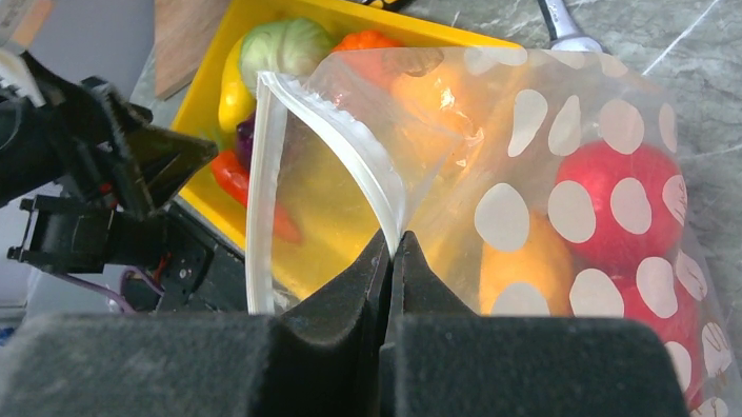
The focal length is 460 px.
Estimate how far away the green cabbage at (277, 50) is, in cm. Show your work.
Real size ≈ 8.5 cm
Opposite edges: (240, 60), (330, 38)
Apparent size = √((330 − 240)² + (60 − 38)²) = 93 px
Depth = focal length × real size ÷ apparent size = 460 × 8.5 ÷ 93 = 42.0 cm
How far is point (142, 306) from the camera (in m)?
0.56
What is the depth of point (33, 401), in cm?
2.9
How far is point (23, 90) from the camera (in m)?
0.27
